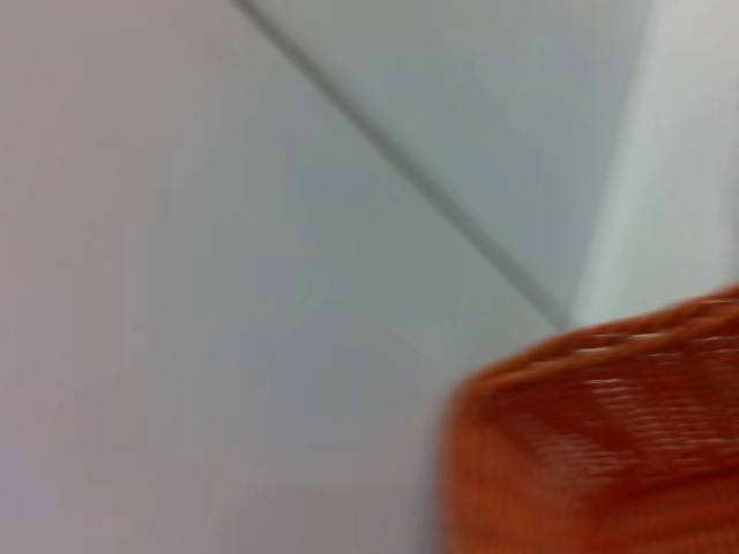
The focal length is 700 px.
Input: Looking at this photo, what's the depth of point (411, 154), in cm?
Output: 38.6
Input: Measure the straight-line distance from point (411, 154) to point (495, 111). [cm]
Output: 9.0
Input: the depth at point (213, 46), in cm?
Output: 30.8
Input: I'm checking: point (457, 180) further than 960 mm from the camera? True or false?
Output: False
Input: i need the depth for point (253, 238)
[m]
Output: 0.309
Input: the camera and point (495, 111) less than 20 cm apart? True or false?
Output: False
